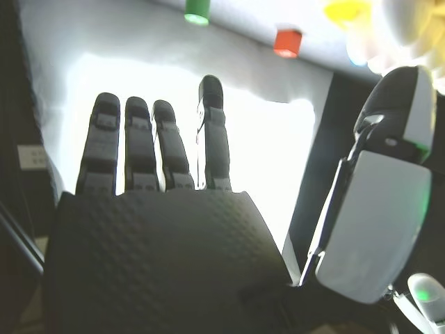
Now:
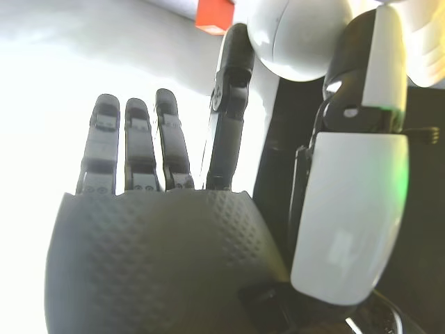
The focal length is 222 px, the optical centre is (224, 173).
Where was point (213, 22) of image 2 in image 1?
[287, 47]
